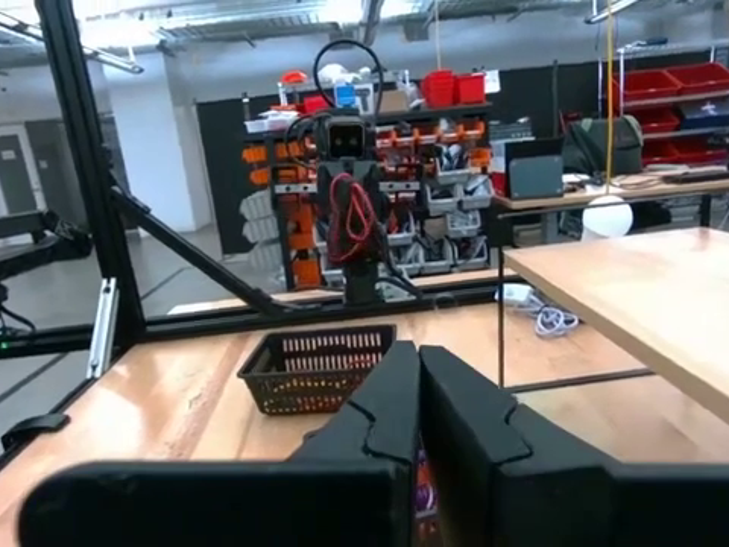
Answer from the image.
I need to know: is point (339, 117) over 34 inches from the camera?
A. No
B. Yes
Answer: A. No
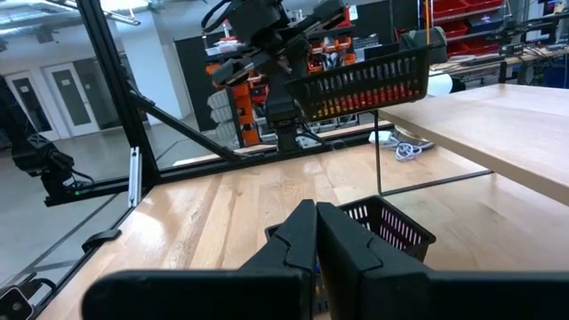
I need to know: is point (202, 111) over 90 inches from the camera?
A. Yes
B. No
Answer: A. Yes
